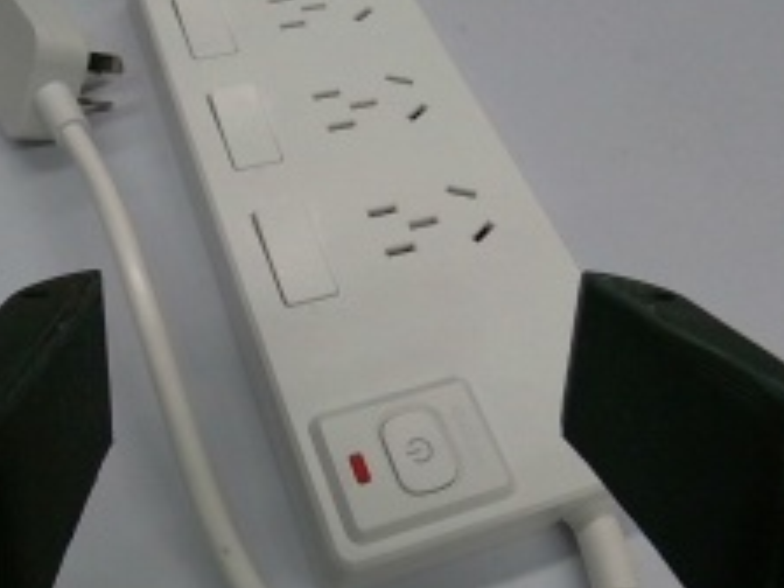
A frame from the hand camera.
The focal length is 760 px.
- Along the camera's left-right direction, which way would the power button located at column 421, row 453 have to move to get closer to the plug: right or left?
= left
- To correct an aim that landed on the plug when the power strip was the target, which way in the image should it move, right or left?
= right
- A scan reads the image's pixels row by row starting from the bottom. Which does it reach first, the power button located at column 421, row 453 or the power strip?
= the power button
